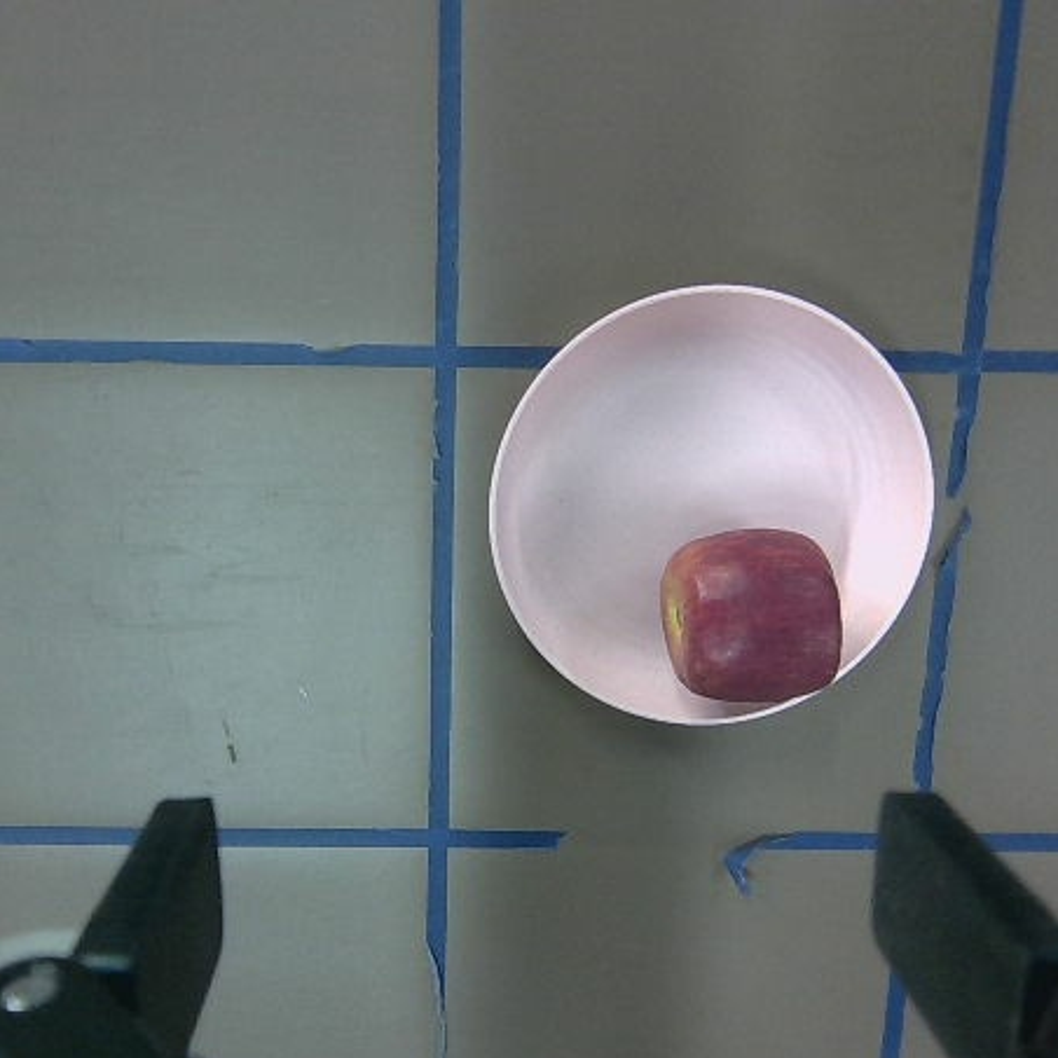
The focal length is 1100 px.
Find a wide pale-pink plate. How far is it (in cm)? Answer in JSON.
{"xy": [682, 431], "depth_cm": 49.7}
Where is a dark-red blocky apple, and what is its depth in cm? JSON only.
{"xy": [752, 614], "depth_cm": 44.2}
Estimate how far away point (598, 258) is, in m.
0.48
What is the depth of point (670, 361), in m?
0.49
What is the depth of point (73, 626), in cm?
51.7
